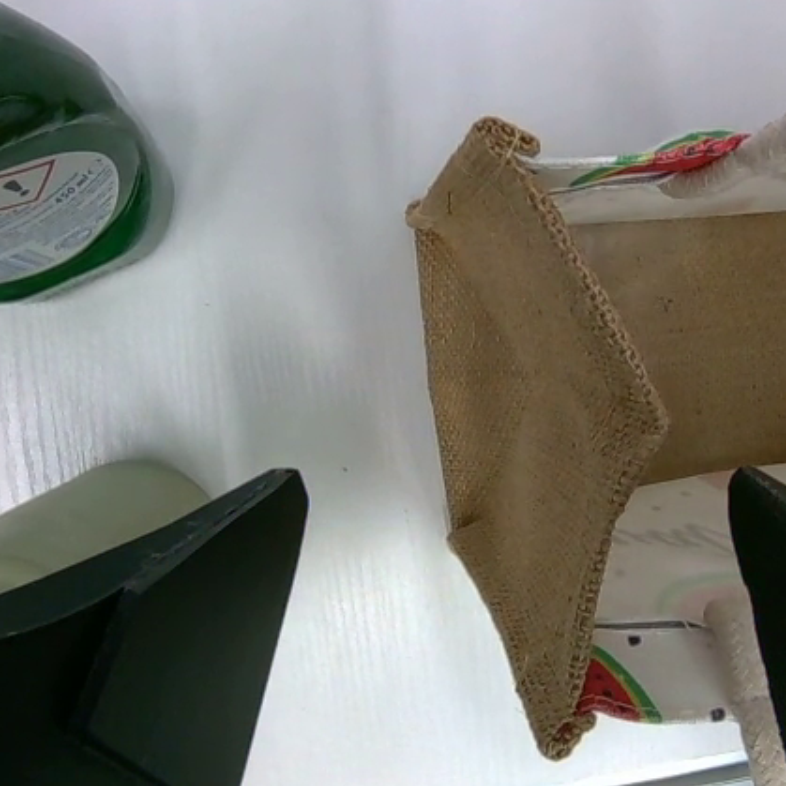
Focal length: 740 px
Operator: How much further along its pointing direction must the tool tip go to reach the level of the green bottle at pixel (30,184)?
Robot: 0.062m
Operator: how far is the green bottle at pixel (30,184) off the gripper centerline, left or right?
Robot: left: 0.111m
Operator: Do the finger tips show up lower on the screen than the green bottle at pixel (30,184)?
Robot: yes
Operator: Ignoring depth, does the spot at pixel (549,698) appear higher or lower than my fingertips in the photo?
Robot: lower
